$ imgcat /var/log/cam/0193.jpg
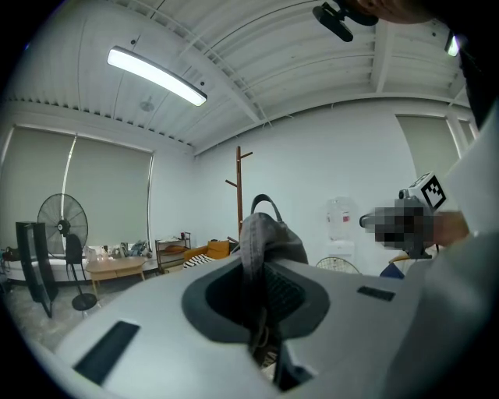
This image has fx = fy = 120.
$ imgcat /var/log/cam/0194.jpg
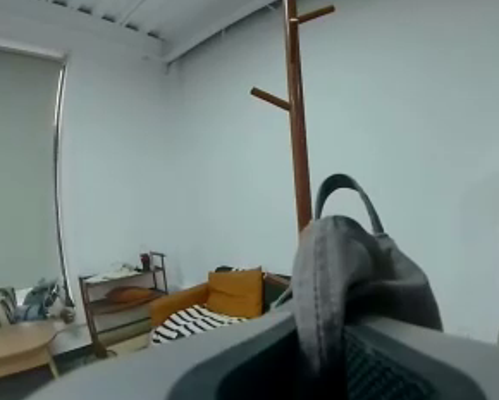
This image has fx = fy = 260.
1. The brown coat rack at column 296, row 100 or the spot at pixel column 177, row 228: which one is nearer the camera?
brown coat rack at column 296, row 100
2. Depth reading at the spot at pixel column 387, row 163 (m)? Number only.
1.28
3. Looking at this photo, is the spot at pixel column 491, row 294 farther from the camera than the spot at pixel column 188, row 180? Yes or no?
no
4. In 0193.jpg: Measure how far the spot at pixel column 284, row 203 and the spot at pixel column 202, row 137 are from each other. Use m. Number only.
2.28
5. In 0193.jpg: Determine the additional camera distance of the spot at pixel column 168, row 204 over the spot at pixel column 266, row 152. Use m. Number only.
0.39
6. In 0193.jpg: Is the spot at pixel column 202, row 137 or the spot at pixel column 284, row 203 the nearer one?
spot at pixel column 284, row 203
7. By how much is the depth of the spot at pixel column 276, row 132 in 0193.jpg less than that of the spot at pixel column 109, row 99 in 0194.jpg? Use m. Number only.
0.50
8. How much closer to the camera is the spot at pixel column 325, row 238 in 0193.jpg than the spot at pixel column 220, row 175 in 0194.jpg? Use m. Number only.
0.91
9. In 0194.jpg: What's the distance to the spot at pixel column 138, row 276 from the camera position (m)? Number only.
2.28
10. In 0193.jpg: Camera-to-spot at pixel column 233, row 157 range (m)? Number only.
2.22
